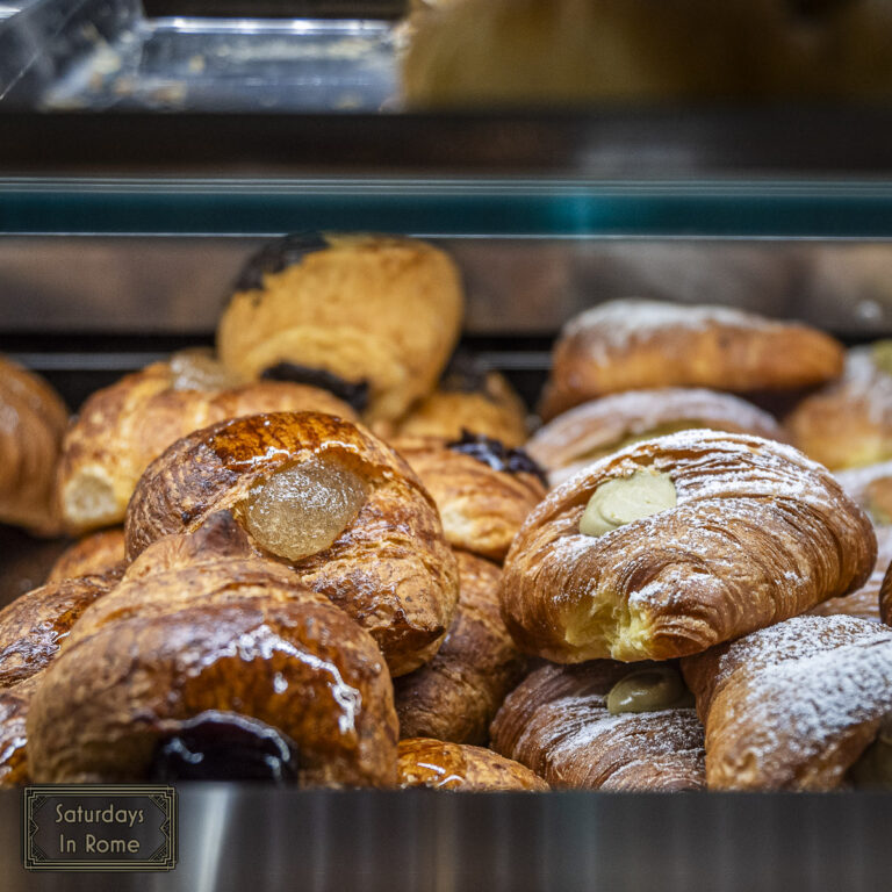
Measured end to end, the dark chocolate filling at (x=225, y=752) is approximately 3.8 centimetres.
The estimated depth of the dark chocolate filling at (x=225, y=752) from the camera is 38.9 centimetres.
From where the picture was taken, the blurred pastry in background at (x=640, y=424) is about 69.7 centimetres away.
